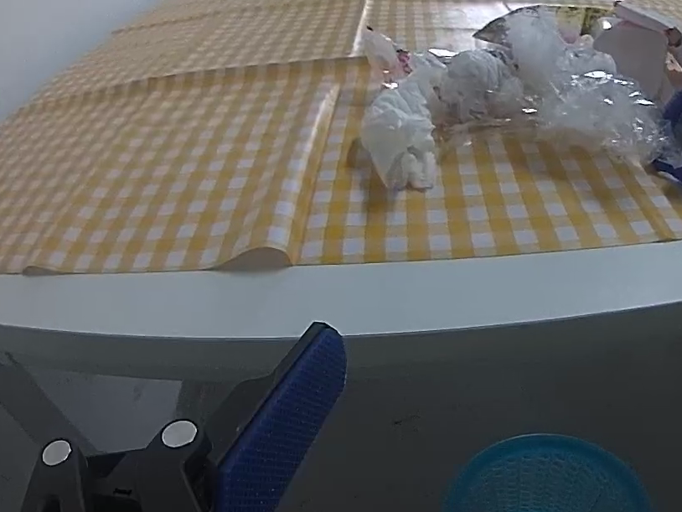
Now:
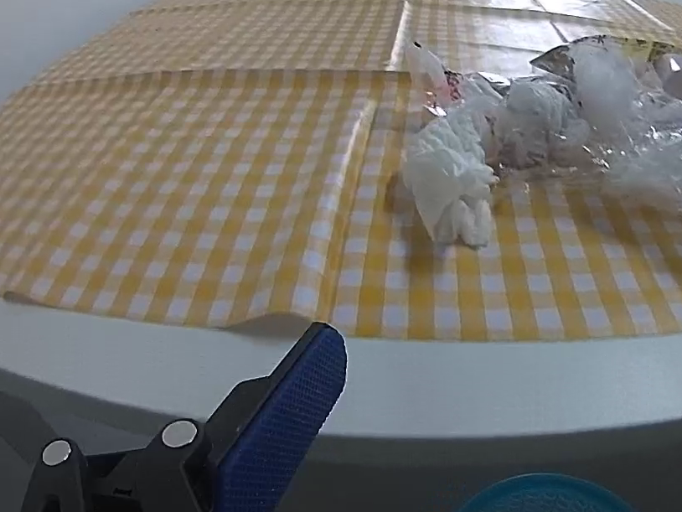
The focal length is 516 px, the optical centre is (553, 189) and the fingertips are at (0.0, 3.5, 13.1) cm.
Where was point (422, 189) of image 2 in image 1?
[376, 146]
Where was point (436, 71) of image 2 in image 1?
[388, 51]
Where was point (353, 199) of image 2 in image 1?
[319, 163]
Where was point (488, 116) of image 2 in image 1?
[434, 84]
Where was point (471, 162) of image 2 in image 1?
[413, 116]
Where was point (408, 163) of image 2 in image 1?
[365, 128]
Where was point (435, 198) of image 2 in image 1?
[386, 151]
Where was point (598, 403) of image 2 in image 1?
[528, 303]
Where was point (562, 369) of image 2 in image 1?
[494, 278]
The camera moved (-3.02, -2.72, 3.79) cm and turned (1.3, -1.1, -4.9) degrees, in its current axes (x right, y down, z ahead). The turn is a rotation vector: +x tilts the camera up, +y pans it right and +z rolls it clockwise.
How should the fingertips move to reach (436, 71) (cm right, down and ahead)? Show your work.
Match in image 1: (388, 51)
Lens distortion: too large to triangulate
Depth ~ 33.1 cm
Right of the camera ~ -7.8 cm
Down from the camera ~ -7.8 cm
Offset = (right, down, depth) - fingertips = (-7.8, -7.8, 33.1) - (0.0, 3.5, 13.1) = (-7.8, -11.3, 20.0) cm
Between the fingers? no
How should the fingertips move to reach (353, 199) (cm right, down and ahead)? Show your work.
Match in image 1: (319, 163)
Lens distortion: too large to triangulate
Depth ~ 26.1 cm
Right of the camera ~ -10.7 cm
Down from the camera ~ 0.6 cm
Offset = (right, down, depth) - fingertips = (-10.7, 0.6, 26.1) - (0.0, 3.5, 13.1) = (-10.7, -2.9, 13.0) cm
Between the fingers? no
